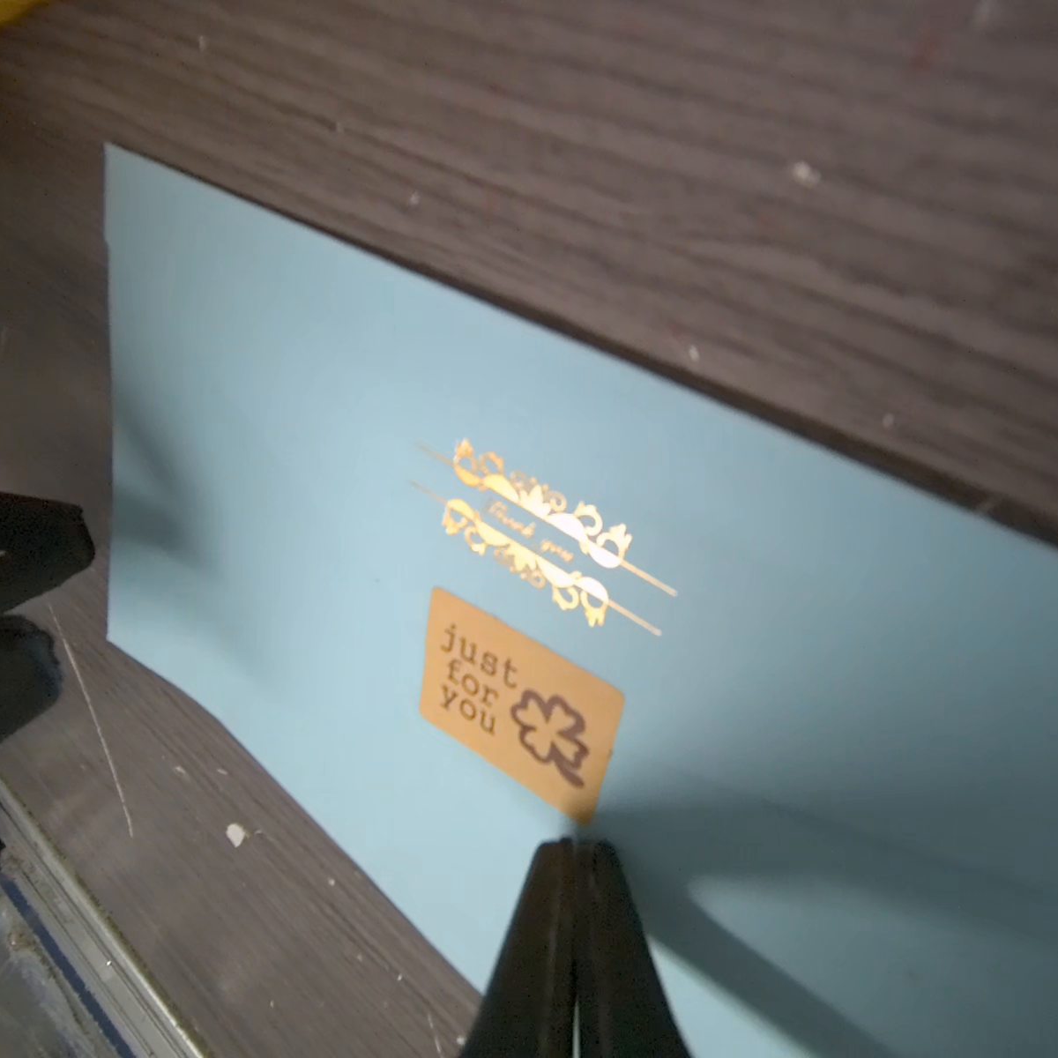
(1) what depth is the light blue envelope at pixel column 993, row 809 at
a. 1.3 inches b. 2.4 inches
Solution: b.
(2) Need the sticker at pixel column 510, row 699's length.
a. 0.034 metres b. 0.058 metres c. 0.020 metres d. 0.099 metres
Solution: a.
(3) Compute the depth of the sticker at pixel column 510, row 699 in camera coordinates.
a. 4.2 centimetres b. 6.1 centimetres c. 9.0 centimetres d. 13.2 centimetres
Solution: c.
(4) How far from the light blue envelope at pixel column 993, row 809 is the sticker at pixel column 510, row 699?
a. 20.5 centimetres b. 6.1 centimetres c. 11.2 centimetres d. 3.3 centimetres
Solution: b.
